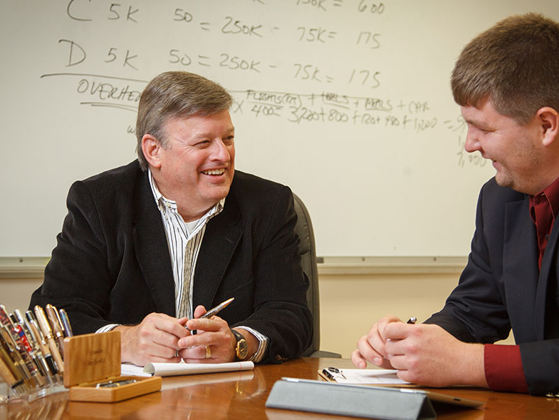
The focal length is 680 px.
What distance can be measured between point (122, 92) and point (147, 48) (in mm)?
215

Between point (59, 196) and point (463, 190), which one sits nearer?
point (59, 196)

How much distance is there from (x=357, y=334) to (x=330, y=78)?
120 centimetres

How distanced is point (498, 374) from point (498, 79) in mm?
642

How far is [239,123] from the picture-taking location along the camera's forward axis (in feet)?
9.85

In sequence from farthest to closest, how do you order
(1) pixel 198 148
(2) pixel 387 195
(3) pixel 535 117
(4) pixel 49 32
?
(2) pixel 387 195, (4) pixel 49 32, (1) pixel 198 148, (3) pixel 535 117

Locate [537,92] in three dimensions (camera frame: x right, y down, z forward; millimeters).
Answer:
(570, -259, 1481)

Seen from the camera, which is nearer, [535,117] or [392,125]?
[535,117]

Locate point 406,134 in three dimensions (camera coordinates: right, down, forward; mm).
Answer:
(618, -368, 3296)

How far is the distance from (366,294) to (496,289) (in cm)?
152

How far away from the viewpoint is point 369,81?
10.6 ft

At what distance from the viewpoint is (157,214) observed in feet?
6.79

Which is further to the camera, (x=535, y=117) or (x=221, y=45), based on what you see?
(x=221, y=45)

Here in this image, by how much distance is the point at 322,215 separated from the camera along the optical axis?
3.15 meters

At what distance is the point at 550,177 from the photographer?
1.55 meters

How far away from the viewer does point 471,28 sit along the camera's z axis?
11.3 feet

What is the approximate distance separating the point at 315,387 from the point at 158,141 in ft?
3.92

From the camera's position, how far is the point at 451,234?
3.38 m

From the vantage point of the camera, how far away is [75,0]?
9.01 feet

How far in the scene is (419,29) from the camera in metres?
3.34

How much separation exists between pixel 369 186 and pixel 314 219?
33 centimetres

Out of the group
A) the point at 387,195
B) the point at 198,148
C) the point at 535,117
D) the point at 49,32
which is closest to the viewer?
the point at 535,117

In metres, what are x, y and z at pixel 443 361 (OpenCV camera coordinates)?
(0.31, 0.29, 1.29)
